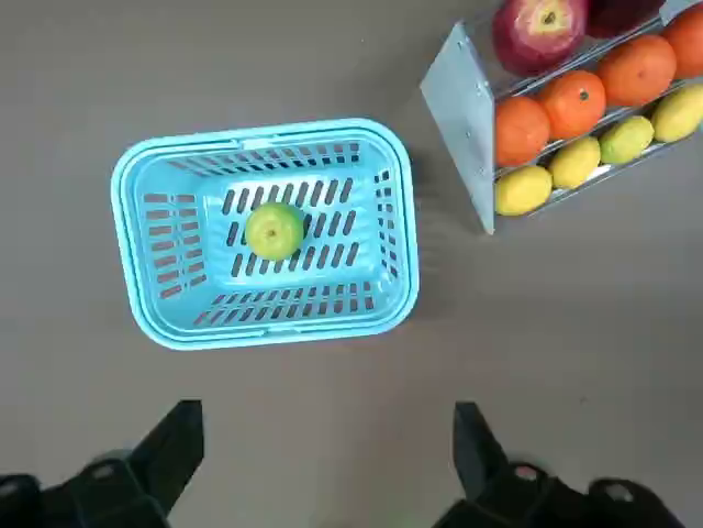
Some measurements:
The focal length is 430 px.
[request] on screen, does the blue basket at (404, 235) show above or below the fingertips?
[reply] Above.
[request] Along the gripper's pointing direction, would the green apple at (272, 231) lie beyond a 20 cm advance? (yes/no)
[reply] Yes.
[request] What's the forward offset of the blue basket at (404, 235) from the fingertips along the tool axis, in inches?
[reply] 12.3 in.
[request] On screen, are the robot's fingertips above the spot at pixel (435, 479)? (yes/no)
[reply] Yes.
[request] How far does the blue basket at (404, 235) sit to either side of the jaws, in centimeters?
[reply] Right: 5.8 cm.
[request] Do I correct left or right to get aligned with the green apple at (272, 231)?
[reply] Left.
